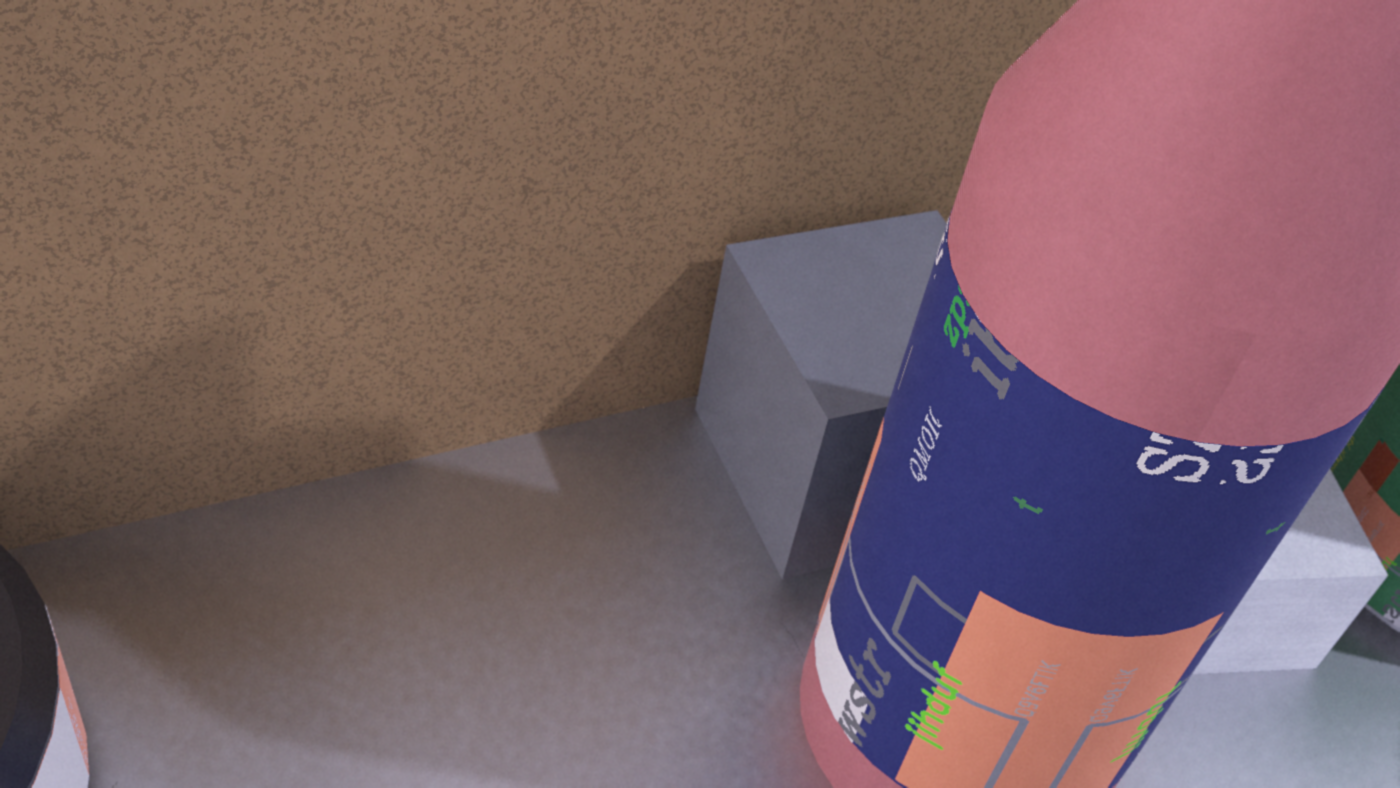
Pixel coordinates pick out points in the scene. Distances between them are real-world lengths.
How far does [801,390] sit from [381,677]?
0.087m

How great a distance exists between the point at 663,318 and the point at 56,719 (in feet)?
0.425

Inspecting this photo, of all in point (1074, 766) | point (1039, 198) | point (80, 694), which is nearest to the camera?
point (1039, 198)

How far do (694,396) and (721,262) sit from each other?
3.7 centimetres

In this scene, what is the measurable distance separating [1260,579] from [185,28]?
0.634 ft

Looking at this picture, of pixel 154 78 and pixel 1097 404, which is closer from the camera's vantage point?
pixel 1097 404

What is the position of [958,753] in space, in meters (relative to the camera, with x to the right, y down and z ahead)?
(0.039, 0.054, 0.224)

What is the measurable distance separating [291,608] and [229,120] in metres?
0.089

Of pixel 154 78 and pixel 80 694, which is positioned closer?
pixel 154 78

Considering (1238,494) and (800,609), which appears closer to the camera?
(1238,494)

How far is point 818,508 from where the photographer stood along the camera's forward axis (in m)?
0.267

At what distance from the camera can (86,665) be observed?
0.818 feet

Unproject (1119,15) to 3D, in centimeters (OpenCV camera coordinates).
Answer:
(4.5, -4.1, 16.0)

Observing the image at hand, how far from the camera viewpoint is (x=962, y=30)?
26.5 centimetres

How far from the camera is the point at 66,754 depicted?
0.216m

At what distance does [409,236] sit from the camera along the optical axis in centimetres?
24.8

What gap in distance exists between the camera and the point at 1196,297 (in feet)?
0.516

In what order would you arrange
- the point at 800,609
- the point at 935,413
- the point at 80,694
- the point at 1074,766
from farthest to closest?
the point at 800,609 > the point at 80,694 > the point at 1074,766 > the point at 935,413

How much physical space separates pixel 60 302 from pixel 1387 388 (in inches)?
9.03

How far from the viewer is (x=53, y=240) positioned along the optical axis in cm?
22.1

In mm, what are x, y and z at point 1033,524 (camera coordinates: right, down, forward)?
(42, 16, 187)

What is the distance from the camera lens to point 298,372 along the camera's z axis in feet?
0.853

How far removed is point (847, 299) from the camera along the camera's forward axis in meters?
0.269
